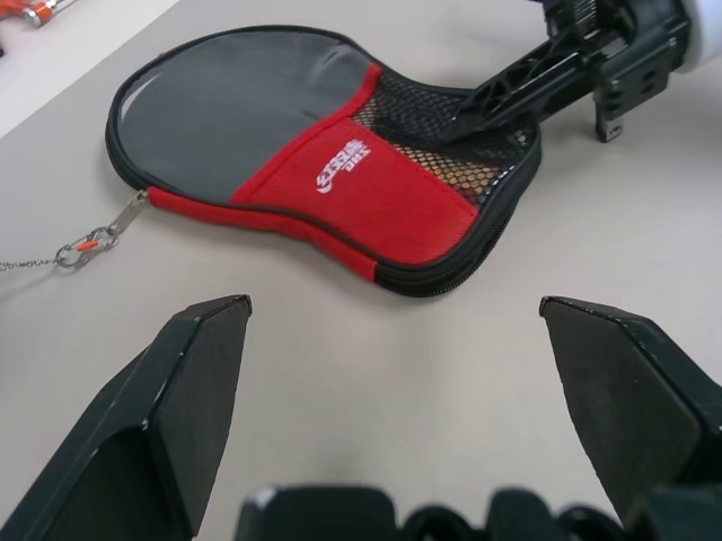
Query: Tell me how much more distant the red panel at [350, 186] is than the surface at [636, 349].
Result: ~155 mm
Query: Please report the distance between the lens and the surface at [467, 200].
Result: ~214 mm
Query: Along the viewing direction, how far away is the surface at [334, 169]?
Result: ~232 mm
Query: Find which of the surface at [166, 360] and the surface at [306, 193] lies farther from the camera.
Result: the surface at [306, 193]
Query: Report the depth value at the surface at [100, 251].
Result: ~234 mm
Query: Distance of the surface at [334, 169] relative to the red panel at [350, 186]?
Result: ~15 mm
